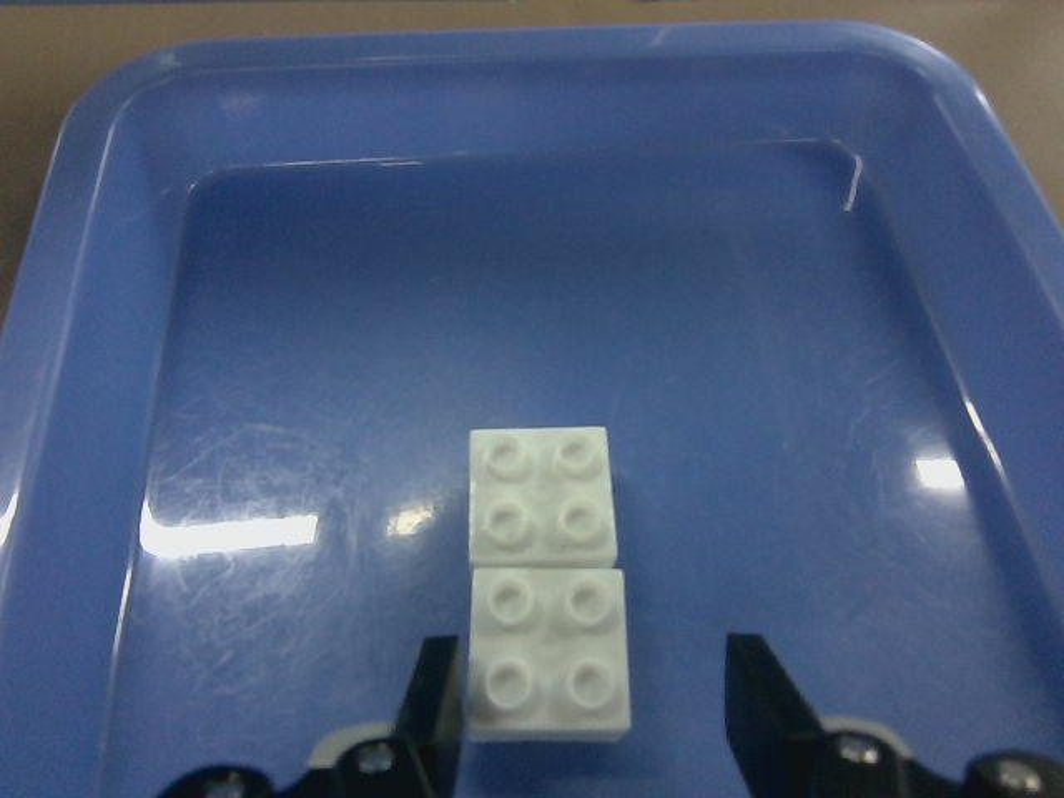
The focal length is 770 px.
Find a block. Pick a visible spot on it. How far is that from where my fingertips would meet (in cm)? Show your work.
Where the fingertips would meet: at (592, 677), depth ≈ 16.0 cm
Block: at (549, 632), depth ≈ 15.7 cm
Forward = object depth - fingertip depth = 15.7 - 16.0 = -0.3 cm
Right of the fingertips ≈ -0.9 cm
Down from the fingertips ≈ -1.0 cm
Total distance = √(forward² + right² + down²) = √((-0.3)² + (-0.9)² + (-1.0)²) = 1.4 cm
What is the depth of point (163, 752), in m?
0.161
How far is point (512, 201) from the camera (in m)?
0.243
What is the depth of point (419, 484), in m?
0.193
